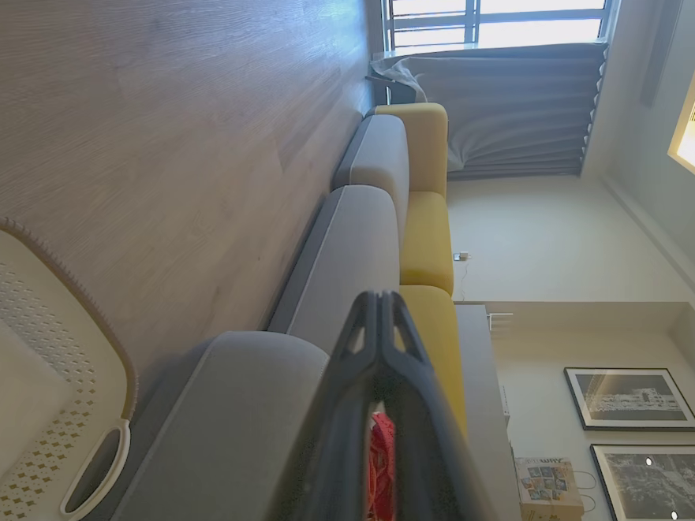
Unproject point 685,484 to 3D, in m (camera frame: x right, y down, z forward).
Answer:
(1.580, 1.062, 1.595)

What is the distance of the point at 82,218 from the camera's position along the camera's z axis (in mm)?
582

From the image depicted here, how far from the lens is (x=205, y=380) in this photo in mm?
637

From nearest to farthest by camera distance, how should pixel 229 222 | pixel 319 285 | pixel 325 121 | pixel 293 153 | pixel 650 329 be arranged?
pixel 229 222 < pixel 319 285 < pixel 293 153 < pixel 325 121 < pixel 650 329

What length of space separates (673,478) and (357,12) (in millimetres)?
3410

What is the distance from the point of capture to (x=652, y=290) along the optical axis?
232.9 cm

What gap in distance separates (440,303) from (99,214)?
1.61 m

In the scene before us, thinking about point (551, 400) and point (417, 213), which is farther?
point (417, 213)

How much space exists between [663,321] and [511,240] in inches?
45.70

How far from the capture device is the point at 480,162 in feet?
12.19

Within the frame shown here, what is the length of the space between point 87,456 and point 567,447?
208.3cm

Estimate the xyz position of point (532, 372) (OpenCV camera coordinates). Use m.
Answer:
(1.103, 0.677, 2.207)

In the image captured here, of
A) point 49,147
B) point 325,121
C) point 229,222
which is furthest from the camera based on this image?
point 325,121

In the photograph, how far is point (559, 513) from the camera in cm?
147.1

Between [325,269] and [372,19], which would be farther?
[372,19]

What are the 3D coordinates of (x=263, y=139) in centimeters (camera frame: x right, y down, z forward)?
(-25.6, -36.8, 119.7)

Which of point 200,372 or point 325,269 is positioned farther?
point 325,269

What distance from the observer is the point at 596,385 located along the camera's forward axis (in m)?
2.08

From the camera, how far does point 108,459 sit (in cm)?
45.0

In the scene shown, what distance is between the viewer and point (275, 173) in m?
1.28

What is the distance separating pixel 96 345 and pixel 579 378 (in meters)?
2.42

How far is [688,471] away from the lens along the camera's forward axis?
5.372 ft

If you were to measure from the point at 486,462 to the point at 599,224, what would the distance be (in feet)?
8.12
